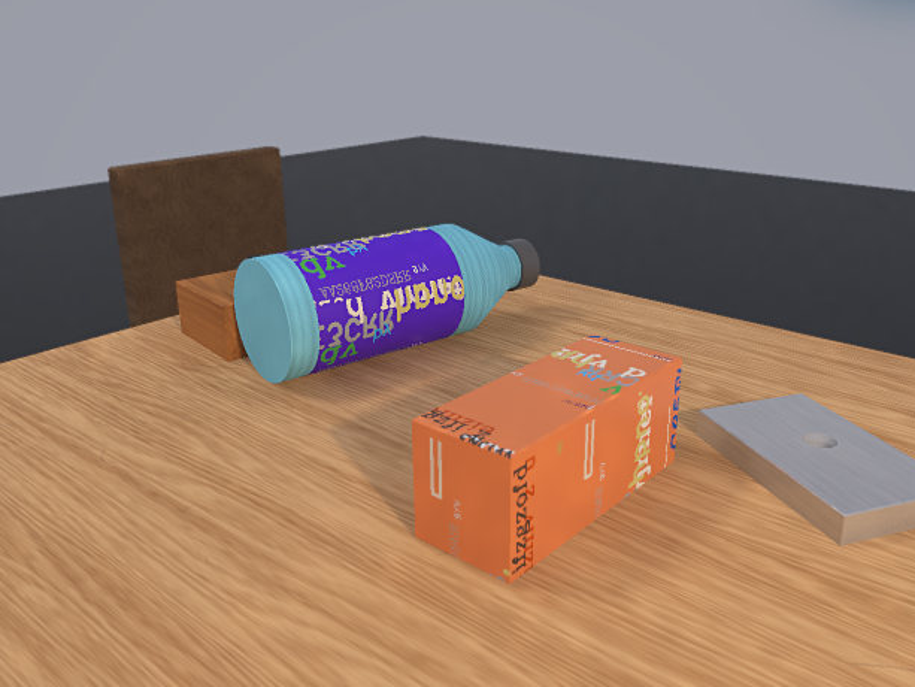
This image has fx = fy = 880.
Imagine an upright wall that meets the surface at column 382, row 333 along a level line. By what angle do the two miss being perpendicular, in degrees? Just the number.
71
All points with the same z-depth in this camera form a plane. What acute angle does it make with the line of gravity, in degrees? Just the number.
21
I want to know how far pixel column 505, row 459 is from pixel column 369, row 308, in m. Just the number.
0.18
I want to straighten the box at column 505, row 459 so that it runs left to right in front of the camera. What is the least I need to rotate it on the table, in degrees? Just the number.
48
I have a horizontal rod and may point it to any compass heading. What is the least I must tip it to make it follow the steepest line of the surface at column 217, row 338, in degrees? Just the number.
90
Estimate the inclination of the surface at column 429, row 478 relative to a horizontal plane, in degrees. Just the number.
90
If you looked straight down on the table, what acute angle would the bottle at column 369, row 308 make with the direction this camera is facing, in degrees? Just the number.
53
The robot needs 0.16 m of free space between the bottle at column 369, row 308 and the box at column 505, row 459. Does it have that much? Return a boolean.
false
